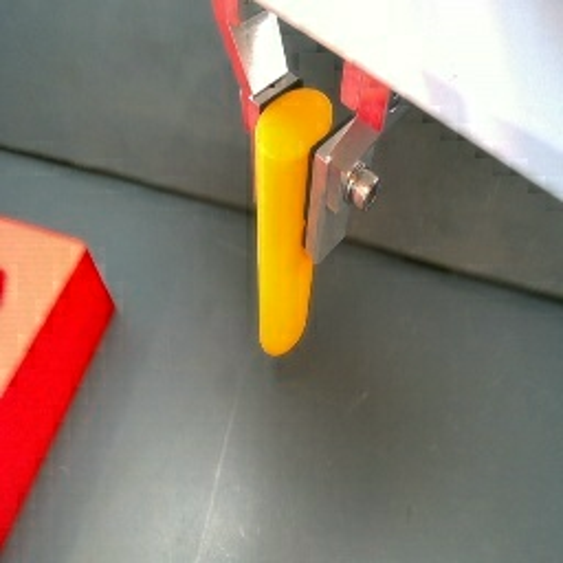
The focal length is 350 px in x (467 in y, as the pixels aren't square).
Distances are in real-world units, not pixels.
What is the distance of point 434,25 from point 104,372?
0.221 m

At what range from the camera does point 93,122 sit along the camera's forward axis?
288 millimetres

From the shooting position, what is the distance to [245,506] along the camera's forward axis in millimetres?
184

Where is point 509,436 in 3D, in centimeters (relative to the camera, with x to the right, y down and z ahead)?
(13.9, 6.8, 20.2)

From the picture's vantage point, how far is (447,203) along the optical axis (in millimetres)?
243

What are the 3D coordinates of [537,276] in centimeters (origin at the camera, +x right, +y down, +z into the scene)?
(18.5, -0.4, 24.0)

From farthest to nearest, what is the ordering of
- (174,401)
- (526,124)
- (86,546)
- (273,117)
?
(174,401) → (86,546) → (273,117) → (526,124)

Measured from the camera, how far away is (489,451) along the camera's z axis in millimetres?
198

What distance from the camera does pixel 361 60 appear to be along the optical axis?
7.7 centimetres

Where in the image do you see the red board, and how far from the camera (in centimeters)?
[45, 330], 17.9 centimeters

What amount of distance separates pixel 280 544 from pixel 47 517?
0.123 meters

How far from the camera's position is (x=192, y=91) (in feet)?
0.877

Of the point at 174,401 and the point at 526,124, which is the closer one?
the point at 526,124

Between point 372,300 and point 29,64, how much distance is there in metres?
0.319

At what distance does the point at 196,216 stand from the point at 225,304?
7.0cm

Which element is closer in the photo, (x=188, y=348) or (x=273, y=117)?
(x=273, y=117)

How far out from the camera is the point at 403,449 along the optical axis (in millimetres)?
198

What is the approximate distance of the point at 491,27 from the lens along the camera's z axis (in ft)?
0.196
